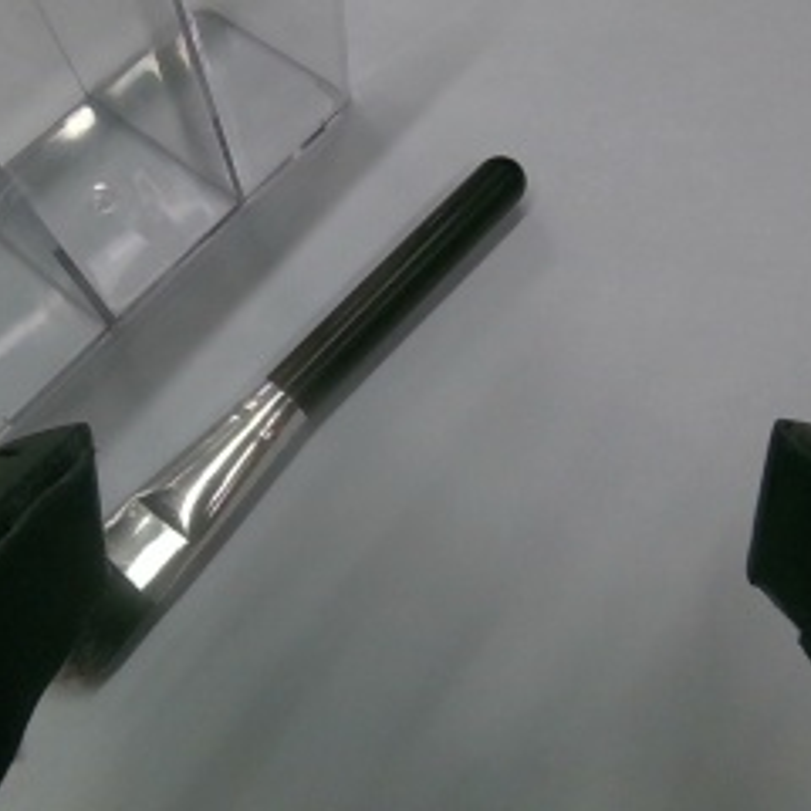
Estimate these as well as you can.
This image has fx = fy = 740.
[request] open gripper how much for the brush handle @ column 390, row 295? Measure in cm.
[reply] 1.1
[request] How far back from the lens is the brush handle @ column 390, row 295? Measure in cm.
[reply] 15.2
